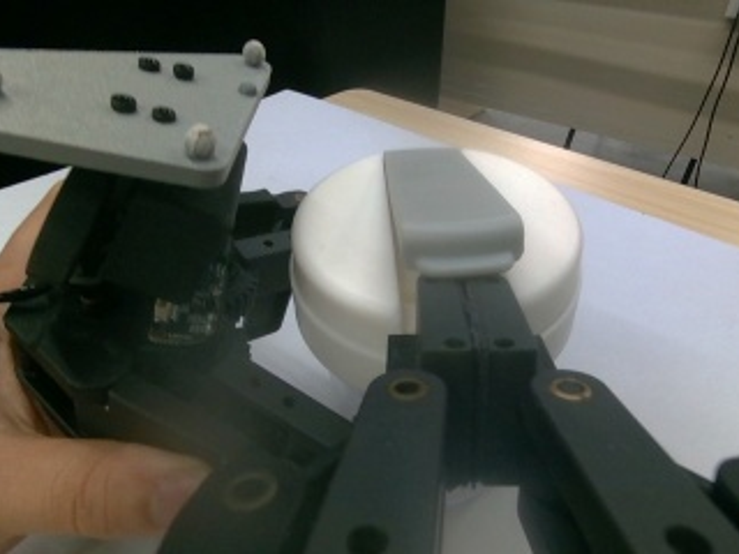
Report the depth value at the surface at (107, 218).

Approx. 10.6 centimeters.

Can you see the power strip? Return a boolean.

False

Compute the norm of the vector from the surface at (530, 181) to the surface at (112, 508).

Approx. 13.0 centimeters.

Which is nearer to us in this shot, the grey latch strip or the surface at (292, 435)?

The grey latch strip.

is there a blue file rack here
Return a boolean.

False

